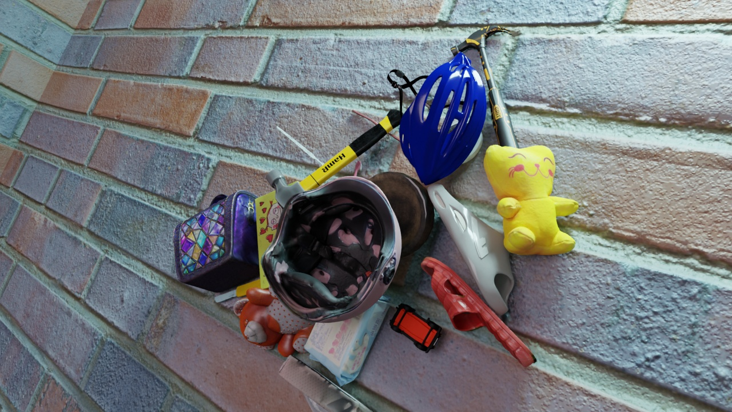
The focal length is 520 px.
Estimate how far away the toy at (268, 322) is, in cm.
107.0
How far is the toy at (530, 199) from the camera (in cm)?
86.4
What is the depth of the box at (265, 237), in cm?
113.5
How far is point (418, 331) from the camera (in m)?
0.895
